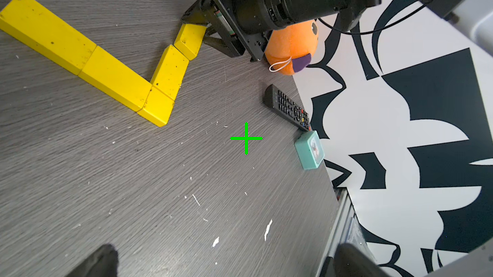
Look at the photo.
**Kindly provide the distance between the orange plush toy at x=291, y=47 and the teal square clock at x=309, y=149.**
approx 0.195 m

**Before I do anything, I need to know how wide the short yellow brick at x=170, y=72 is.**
About 0.033 m across.

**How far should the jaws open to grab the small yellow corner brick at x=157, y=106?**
About 0.029 m, judging by the image.

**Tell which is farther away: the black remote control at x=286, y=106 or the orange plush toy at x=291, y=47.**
The black remote control, it's more distant.

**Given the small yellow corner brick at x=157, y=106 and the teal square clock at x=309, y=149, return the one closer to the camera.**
That would be the small yellow corner brick.

